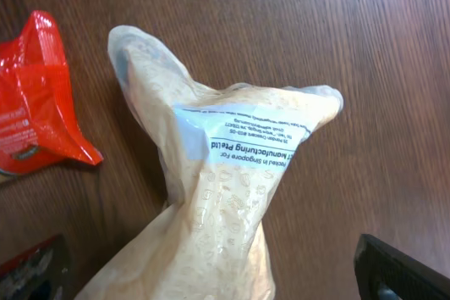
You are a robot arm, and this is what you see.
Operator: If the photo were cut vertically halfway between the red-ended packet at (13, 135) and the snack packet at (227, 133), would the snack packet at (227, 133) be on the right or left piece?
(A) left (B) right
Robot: B
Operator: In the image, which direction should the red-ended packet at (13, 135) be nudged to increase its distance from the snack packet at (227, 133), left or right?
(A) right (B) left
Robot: B
